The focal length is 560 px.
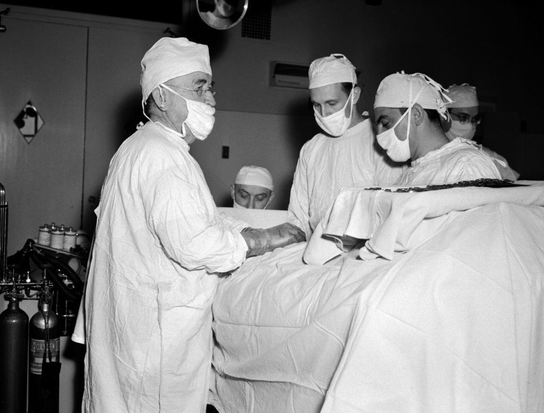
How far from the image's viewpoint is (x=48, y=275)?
111 inches

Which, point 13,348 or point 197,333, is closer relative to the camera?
point 197,333

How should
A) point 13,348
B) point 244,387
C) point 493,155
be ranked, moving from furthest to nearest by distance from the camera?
point 493,155 → point 13,348 → point 244,387

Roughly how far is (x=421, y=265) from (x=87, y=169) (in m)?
4.40

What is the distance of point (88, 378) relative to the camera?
207 cm

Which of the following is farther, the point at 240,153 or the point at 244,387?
the point at 240,153

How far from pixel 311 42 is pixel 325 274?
4.24m

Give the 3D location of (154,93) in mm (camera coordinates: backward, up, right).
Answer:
(-2164, 440, -456)

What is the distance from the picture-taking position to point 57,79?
17.0ft

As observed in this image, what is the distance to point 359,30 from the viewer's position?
5668 millimetres

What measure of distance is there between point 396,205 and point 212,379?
44.1 inches

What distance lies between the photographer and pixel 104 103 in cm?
527

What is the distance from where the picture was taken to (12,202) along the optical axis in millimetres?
5145

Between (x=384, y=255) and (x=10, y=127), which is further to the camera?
(x=10, y=127)

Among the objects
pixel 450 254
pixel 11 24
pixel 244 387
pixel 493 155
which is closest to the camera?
pixel 450 254

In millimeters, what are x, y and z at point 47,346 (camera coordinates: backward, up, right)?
(-2588, -654, -1048)

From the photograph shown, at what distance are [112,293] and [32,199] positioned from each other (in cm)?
361

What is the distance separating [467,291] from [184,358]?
104cm

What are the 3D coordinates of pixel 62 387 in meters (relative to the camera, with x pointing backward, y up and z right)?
(-2.75, -0.90, -1.04)

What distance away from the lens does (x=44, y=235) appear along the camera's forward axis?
4133 millimetres

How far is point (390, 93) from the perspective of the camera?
92.0 inches

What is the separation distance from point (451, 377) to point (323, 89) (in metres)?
1.77

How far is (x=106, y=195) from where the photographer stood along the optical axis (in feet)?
6.87
